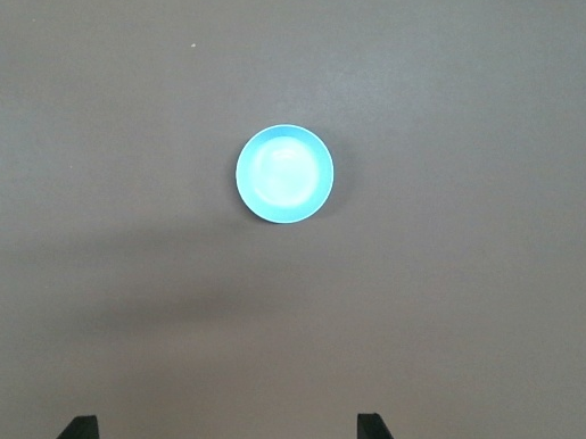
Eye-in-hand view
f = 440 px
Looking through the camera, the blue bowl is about 58cm away.
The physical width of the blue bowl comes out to 12cm.
